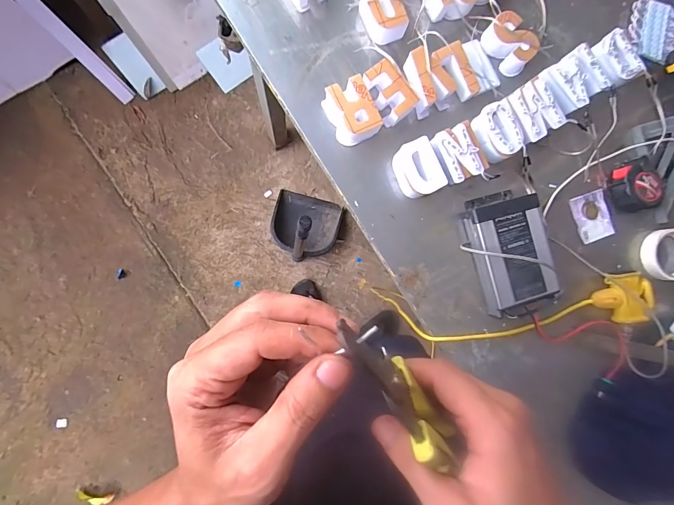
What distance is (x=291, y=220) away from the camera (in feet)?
4.424

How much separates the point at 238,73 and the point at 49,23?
0.552 meters

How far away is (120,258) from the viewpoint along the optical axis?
1316mm

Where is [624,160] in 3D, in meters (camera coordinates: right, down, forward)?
(0.533, -0.172, 0.659)

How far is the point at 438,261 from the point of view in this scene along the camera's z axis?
0.612 m

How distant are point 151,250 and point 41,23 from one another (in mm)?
745

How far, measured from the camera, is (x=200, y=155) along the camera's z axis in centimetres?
134.4

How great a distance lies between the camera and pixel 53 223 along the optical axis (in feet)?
4.279

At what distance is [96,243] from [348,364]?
1415 millimetres

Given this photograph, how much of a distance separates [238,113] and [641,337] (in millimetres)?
1347

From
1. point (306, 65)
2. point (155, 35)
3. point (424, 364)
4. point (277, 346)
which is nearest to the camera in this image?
point (277, 346)

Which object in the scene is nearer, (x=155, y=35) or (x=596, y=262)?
(x=596, y=262)

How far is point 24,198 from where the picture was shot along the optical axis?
1.298 metres

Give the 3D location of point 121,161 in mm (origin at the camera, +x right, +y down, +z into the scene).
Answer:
(-747, -317, 1317)

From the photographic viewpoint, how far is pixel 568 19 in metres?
0.640

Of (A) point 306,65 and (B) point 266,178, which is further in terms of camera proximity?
(B) point 266,178

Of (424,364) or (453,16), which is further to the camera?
(453,16)

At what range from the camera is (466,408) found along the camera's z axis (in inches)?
8.07

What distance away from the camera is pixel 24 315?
1.281 meters

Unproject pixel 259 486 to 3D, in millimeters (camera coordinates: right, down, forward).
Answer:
(-34, 103, 165)

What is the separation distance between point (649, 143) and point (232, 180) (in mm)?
1180

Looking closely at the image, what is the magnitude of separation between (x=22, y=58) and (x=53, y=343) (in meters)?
0.939

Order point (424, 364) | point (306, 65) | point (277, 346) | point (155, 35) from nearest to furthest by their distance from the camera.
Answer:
point (277, 346) < point (424, 364) < point (306, 65) < point (155, 35)
